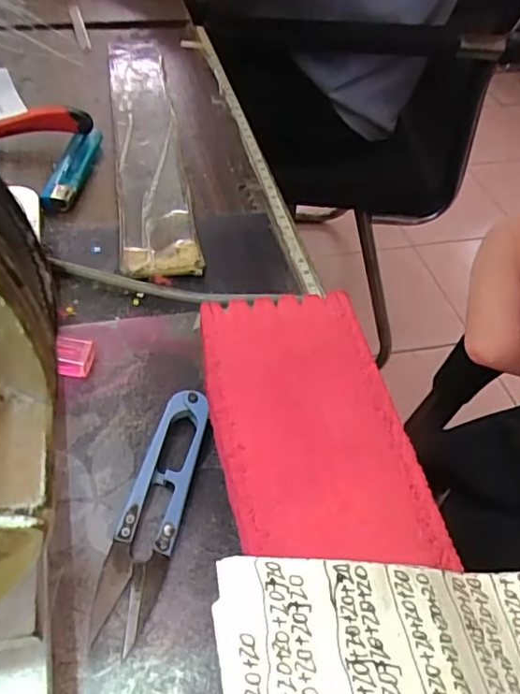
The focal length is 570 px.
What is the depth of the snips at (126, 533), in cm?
22.4
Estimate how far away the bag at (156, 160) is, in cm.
39.0
